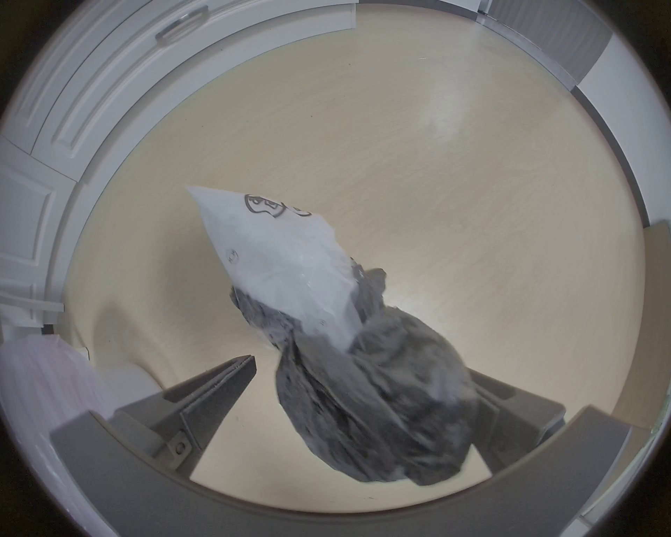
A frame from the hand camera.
- pixel column 210, row 286 distance from viewpoint: 16.5 cm
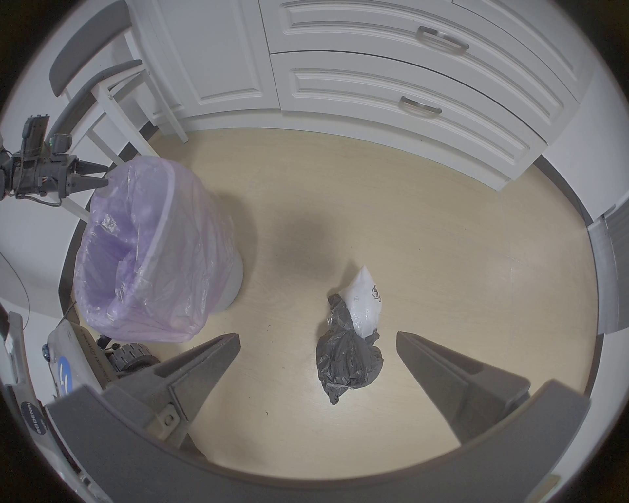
- pixel column 219, row 344 distance from viewpoint: 7.0 cm
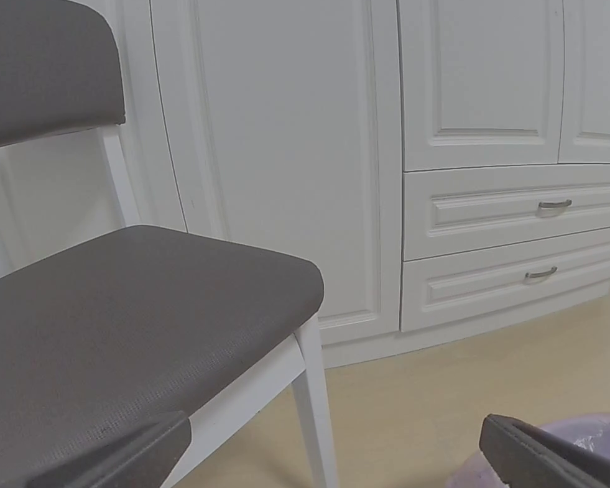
- pixel column 434, row 12 distance from viewpoint: 46.7 cm
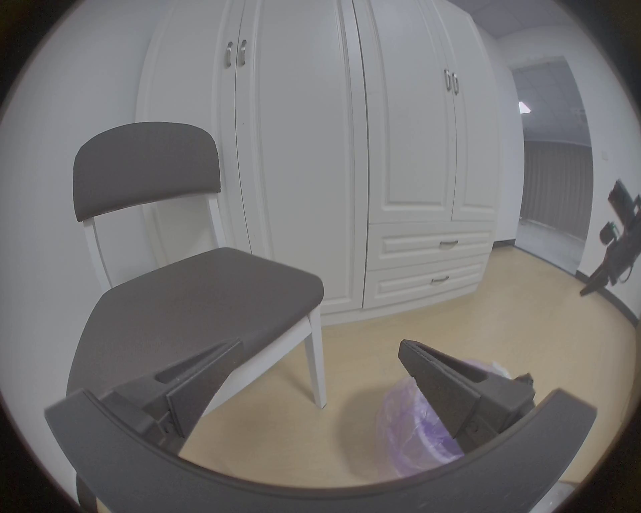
- pixel column 457, row 134 distance from viewpoint: 47.8 cm
